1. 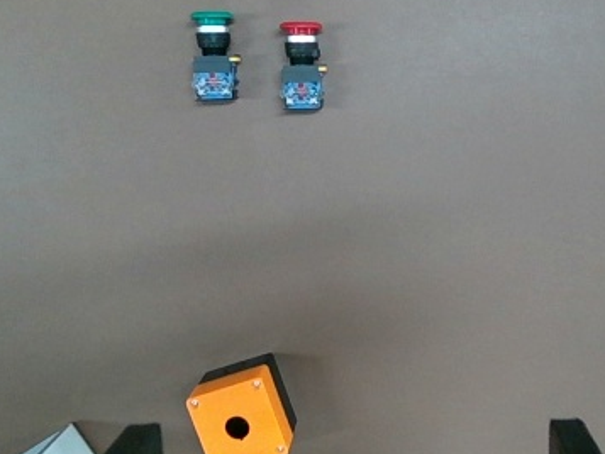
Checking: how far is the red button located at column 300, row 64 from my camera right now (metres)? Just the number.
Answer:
0.596
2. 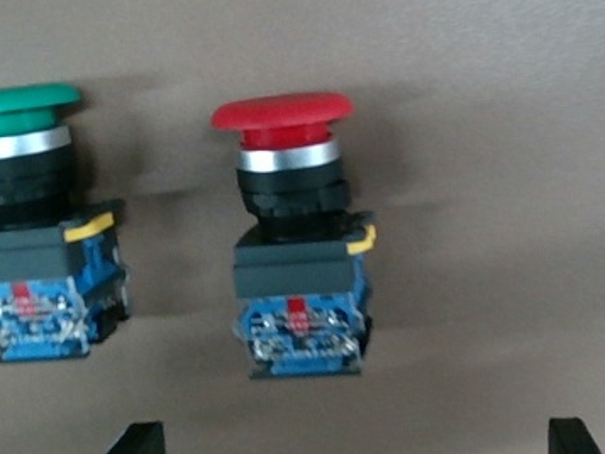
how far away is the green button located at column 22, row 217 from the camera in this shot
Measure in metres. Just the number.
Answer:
0.203
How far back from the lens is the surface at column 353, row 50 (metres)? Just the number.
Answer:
0.194
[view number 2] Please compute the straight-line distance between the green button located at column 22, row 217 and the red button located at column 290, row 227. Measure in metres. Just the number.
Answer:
0.078
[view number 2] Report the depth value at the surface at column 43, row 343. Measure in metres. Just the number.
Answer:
0.204
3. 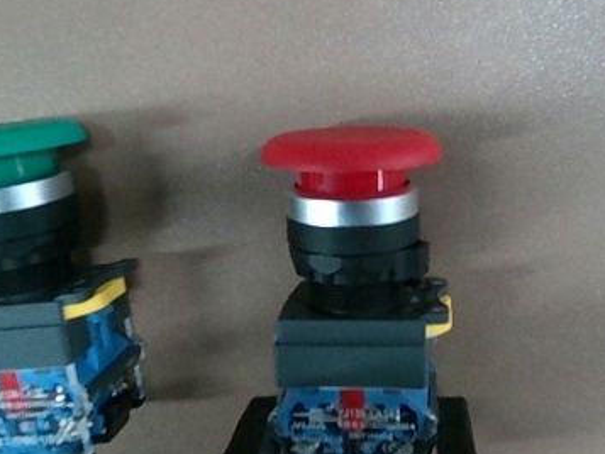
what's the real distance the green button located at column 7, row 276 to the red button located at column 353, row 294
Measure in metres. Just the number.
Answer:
0.081
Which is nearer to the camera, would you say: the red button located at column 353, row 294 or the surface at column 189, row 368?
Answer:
red button located at column 353, row 294
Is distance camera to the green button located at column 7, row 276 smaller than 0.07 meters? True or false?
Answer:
False
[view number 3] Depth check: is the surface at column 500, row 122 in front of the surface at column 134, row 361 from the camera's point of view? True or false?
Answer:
True
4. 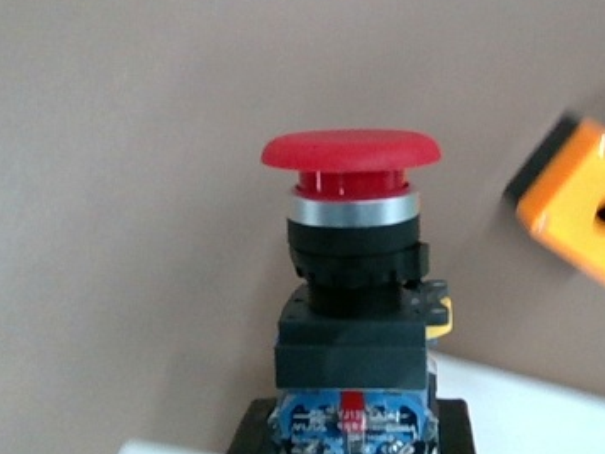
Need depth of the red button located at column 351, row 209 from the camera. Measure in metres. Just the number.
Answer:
0.141
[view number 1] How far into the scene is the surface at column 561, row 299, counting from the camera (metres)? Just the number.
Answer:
0.617
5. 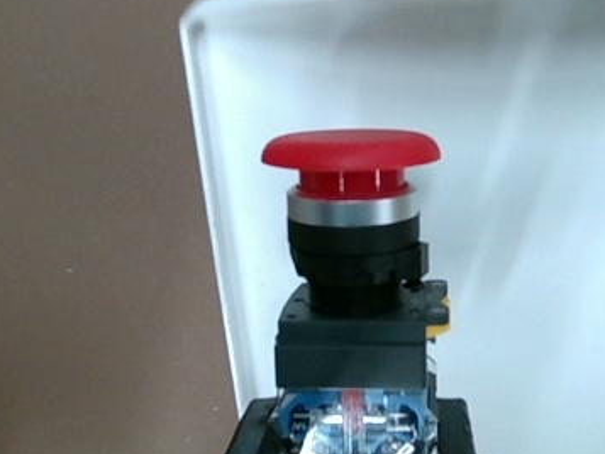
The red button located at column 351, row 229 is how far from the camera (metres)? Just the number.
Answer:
0.140
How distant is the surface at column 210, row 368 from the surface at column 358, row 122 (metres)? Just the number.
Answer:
0.166
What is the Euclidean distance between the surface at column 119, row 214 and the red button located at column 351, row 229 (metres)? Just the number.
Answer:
0.241
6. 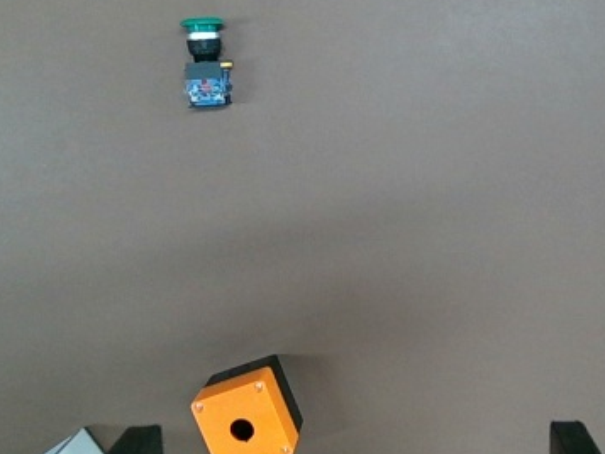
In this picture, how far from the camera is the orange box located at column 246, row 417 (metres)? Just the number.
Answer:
0.619
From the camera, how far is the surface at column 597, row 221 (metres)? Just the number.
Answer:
0.592
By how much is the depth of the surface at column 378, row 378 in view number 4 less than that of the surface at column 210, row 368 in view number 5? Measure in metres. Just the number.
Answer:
0.236
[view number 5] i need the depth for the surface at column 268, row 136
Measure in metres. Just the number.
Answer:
0.317
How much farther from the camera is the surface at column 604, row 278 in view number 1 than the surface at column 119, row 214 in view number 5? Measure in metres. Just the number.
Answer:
0.251
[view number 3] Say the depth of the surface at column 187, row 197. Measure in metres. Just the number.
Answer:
0.176
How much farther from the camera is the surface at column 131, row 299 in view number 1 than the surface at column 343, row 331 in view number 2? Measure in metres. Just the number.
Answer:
0.485
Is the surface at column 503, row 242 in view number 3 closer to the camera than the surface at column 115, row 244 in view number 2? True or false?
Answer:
True
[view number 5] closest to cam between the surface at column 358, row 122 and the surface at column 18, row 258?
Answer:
surface at column 358, row 122
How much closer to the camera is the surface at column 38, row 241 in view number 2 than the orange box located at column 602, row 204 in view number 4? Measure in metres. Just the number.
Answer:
0.200
